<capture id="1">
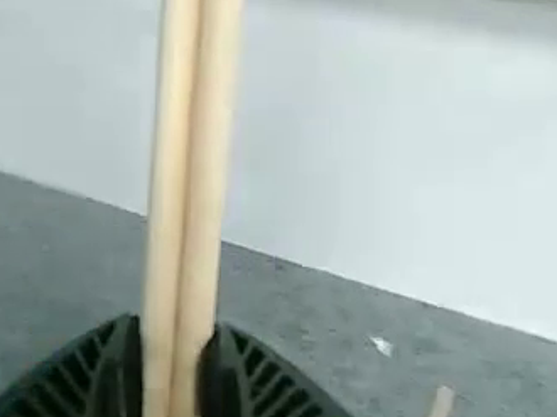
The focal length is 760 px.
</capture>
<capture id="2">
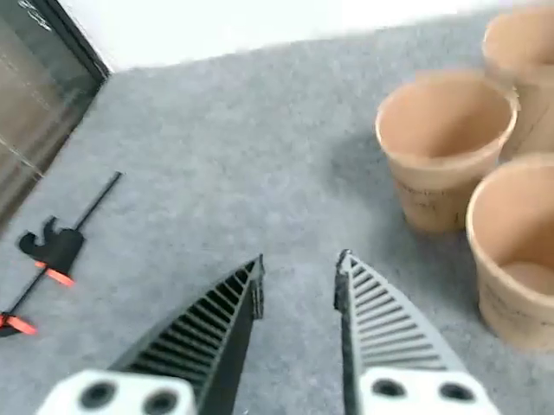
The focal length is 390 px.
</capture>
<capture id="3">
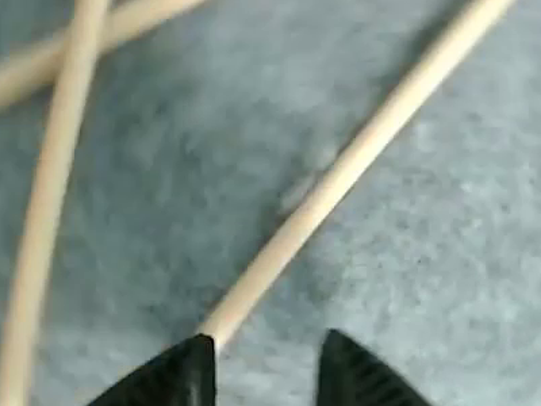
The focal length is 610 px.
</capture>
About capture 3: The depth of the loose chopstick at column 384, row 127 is 5.0 inches.
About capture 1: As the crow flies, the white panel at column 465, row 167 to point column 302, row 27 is 4.9 inches.
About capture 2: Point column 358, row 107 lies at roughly 14.4 inches from the camera.
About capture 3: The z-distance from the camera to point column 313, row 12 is 4.9 inches.
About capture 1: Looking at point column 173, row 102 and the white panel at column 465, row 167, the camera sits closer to point column 173, row 102.
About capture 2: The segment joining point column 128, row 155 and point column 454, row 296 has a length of 14.0 inches.
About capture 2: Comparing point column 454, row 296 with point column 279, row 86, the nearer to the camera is point column 454, row 296.
